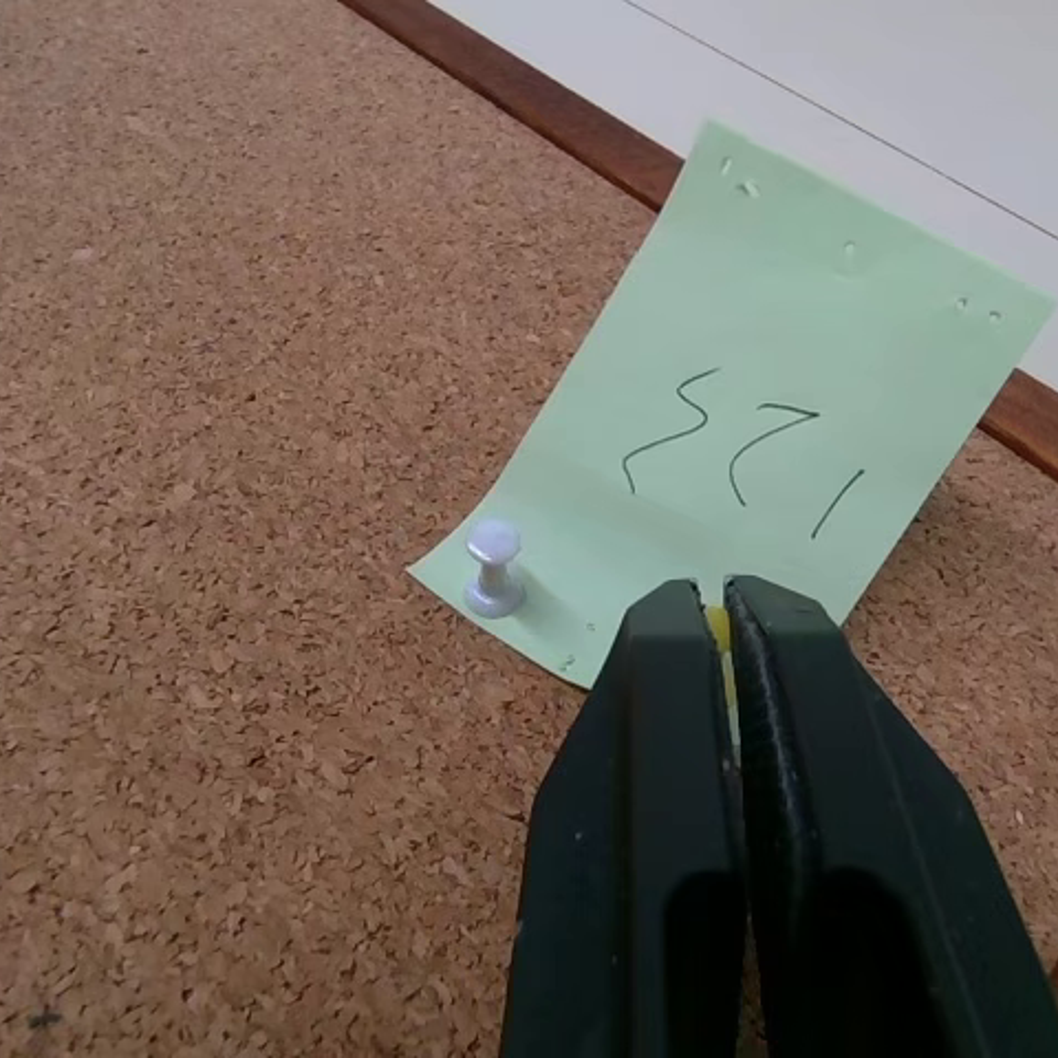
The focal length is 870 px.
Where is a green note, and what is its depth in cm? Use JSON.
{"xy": [796, 353], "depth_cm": 11.9}
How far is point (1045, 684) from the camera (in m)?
0.117
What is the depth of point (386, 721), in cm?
10.3
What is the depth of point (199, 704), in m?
0.101
